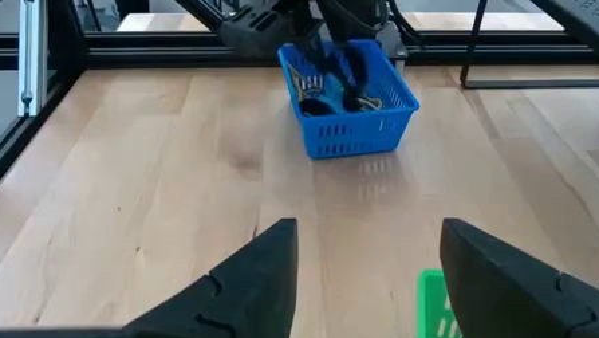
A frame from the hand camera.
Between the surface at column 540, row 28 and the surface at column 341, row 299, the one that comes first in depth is the surface at column 341, row 299.
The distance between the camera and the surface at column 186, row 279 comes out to 32.3 centimetres.
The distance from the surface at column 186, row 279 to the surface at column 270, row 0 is 23.1 centimetres.
